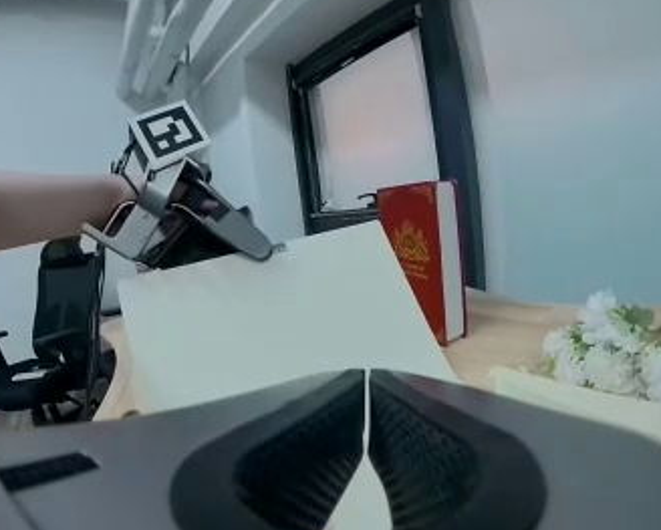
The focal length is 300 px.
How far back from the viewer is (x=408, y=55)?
98.1 cm

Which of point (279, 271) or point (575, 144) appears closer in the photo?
point (279, 271)

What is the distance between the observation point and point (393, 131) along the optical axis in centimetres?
114.7

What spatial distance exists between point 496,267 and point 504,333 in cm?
60.4

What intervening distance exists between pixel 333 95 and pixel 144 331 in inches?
55.79

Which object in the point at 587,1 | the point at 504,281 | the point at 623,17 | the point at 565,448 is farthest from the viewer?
the point at 504,281

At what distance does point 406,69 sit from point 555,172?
68.4 centimetres

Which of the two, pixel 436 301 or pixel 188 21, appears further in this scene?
pixel 188 21

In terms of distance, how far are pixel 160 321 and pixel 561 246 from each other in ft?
3.34

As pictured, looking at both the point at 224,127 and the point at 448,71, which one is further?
the point at 224,127

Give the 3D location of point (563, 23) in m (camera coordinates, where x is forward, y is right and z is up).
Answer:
(0.567, 0.676, 0.696)

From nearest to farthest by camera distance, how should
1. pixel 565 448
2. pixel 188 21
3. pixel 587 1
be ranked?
pixel 565 448 < pixel 587 1 < pixel 188 21

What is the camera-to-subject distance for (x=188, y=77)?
170.2cm

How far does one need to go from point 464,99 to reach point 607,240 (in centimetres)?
64.3

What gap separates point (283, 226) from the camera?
5.217ft

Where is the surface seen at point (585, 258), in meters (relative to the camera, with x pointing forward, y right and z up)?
(0.740, 0.762, -0.005)

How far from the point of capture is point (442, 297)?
45.9 centimetres

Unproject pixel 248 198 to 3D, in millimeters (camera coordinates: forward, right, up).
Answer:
(1571, -435, 343)

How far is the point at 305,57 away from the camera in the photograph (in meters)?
1.37

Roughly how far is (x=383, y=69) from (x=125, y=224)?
1.20 m

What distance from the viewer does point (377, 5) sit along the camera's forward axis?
94.5 centimetres

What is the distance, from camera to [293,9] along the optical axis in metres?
0.96

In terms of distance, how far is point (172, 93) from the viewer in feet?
5.58
